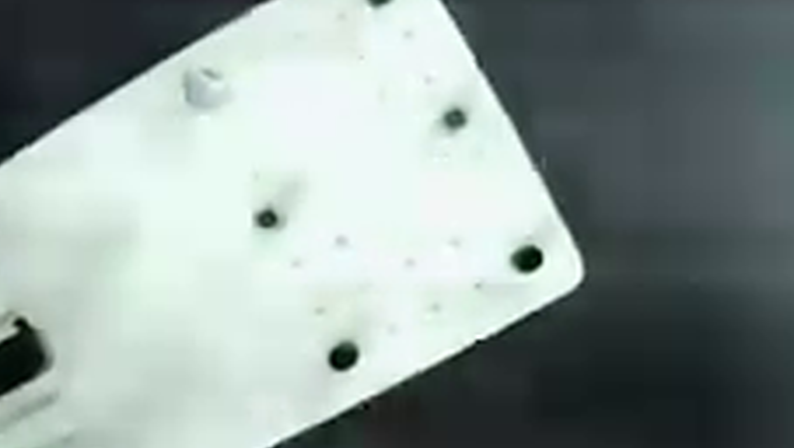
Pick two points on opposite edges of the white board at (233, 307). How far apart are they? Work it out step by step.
Physical size ≈ 15.9 cm
Opposite edges: (119, 92), (300, 432)
Apparent size = sqrt((300 - 119)^2 + (432 - 92)^2) = 385 px
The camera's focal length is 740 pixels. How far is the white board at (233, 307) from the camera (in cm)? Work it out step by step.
Depth = focal length * physical size / apparent size = 740 * 15.9 / 385 = 30.6 cm
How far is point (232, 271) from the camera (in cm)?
29.1
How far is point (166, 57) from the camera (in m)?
0.297
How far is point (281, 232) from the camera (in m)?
0.290
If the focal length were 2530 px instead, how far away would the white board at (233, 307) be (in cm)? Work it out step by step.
Depth = focal length * physical size / apparent size = 2530 * 15.9 / 385 = 104.5 cm
